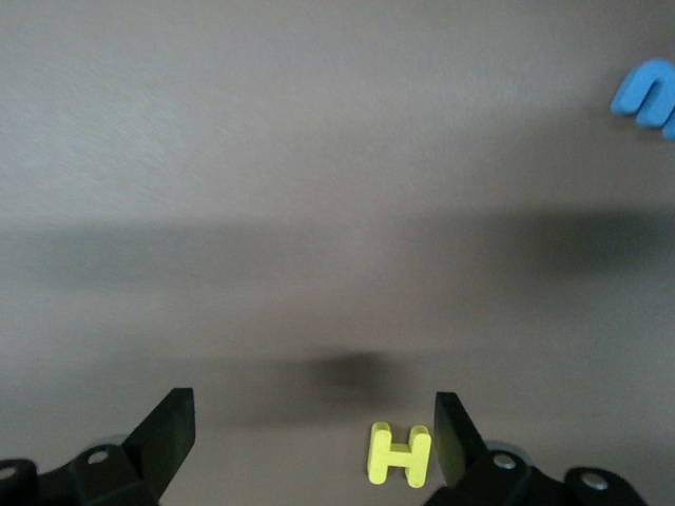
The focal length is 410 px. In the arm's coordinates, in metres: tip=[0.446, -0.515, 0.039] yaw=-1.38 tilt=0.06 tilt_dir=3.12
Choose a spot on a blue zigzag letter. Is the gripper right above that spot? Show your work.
Blue zigzag letter: pixel (645, 94)
Where the gripper would land: (321, 367)
Gap right in the image: about 0.145 m
Gap up in the image: about 0.127 m
Image right, in the arm's axes = (cos(yaw), sin(yaw)) = (cos(-1.38), sin(-1.38)) = (0.190, -0.982)
Image up, in the arm's axes = (-sin(yaw), cos(yaw)) = (0.982, 0.190)
Move = gap right * image right + gap up * image up = 0.145 * (0.190, -0.982) + 0.127 * (0.982, 0.190) = (0.152, -0.118) m
New position = tip + move = (0.446, -0.515) + (0.152, -0.118) = (0.598, -0.633) m
Distance to move = sqrt(0.152^2 + (-0.118)^2) = 0.192 m
Lined up (within 0.02 m)? 0.192 >= 0.02, so no
